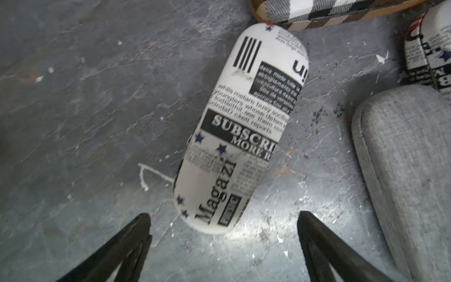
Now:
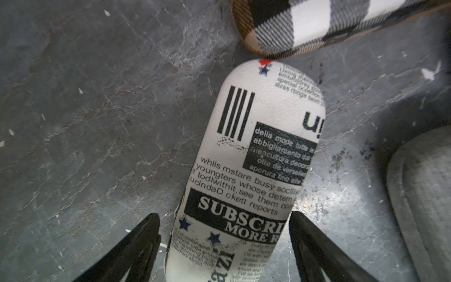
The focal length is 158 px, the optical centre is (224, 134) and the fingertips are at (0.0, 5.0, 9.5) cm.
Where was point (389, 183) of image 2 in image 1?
[353, 130]
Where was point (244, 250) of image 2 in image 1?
[244, 161]
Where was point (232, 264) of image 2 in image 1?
[233, 173]
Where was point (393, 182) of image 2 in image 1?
[355, 127]
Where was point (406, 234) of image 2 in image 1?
[365, 173]
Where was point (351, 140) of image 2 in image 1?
[327, 101]
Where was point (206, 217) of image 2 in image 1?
[217, 131]
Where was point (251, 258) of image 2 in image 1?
[248, 169]
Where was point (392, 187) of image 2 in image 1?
[355, 132]
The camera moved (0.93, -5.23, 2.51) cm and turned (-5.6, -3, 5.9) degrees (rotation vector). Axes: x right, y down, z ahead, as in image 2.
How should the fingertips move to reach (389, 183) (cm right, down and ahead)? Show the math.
Match in image 1: (353, 130)
Lens distortion: small
Corrected for the turn = (353, 130) rotated by (5.6, 3, -5.9) degrees = (367, 99)
Shift in y = 99 − 183 = -84 px
Pixels from centre = 99 − 134 = -35 px
Depth = (focal length × move down − pixels from centre × move ahead) / shift = (158 × (-5.23) − (-35) × 2.51) / (-84) = (-826.34 − (-87.85)) / (-84) = -738.49 / (-84) = 8.8 cm
Right of the camera = (x − centre x) × depth / focal length = (389 − 224) × 8.8 / 158 = 9.2 cm
Down from the camera = (y − centre y) × depth / focal length = (183 − 134) × 8.8 / 158 = 2.7 cm
Offset = (right, down, depth) − fingertips = (9.2, 2.7, 8.8) − (0.0, 5.0, 9.5) = (9.2, -2.3, -0.7) cm
If I closed now, would that point be between the fingertips? no
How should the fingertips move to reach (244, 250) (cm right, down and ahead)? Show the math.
Match in image 1: (244, 161)
Lens distortion: small
Corrected for the turn = (244, 161) rotated by (5.6, 3, -5.9) degrees = (254, 143)
Shift in y = 143 − 250 = -107 px
Pixels from centre = 143 − 134 = 9 px
Depth = (focal length × move down − pixels from centre × move ahead) / shift = (158 × (-5.23) − 9 × 2.51) / (-107) = (-826.34 − 22.59) / (-107) = -848.93 / (-107) = 7.9 cm
Right of the camera ≈ 1.0 cm
Down from the camera ≈ 5.5 cm
Offset = (right, down, depth) − fingertips = (1.0, 5.5, 7.9) − (0.0, 5.0, 9.5) = (1.0, 0.5, -1.6) cm
If I closed now, would that point be between the fingertips? yes
